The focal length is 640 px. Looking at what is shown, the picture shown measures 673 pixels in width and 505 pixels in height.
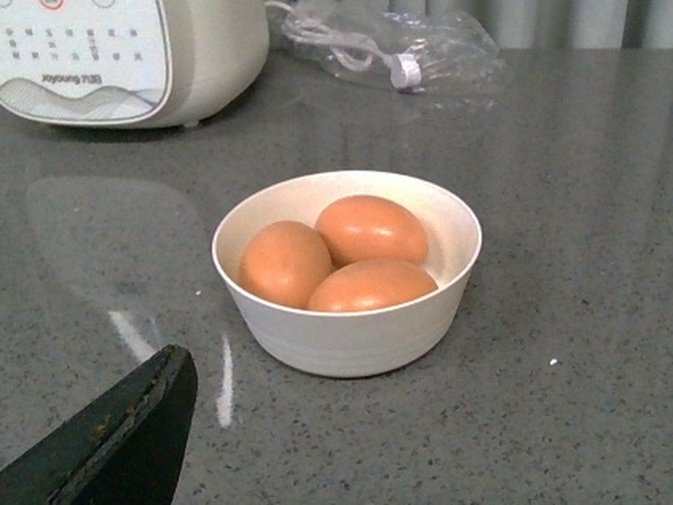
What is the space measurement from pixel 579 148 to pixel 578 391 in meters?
0.251

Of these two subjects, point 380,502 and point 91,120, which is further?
point 91,120

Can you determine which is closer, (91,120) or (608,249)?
(608,249)

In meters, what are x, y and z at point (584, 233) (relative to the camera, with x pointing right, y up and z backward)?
(0.144, 0.011, -0.357)

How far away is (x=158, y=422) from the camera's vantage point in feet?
0.299

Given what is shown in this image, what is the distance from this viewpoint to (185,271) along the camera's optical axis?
350mm

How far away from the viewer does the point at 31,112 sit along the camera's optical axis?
0.484 m

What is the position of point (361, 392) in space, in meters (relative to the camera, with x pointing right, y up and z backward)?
(0.011, -0.058, -0.266)

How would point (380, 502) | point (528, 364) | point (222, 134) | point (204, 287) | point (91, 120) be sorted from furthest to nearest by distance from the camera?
point (222, 134)
point (91, 120)
point (204, 287)
point (528, 364)
point (380, 502)

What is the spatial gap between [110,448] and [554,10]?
0.724m

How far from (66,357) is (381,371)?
0.472 ft

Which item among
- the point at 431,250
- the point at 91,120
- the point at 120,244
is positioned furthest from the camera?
the point at 91,120

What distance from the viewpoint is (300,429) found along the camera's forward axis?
253 mm

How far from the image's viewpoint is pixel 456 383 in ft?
0.874

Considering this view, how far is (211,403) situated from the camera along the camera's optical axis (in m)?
0.268

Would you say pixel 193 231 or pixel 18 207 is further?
pixel 18 207

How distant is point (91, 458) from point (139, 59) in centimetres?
41.8

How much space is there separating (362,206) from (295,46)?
41.1 cm

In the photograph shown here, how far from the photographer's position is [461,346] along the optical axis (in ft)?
0.934

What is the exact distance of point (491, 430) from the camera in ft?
0.802

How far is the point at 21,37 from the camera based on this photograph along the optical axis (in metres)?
0.451

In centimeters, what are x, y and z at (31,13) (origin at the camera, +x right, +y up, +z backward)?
(-20.7, 16.3, -44.1)

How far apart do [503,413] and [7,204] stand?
1.135ft
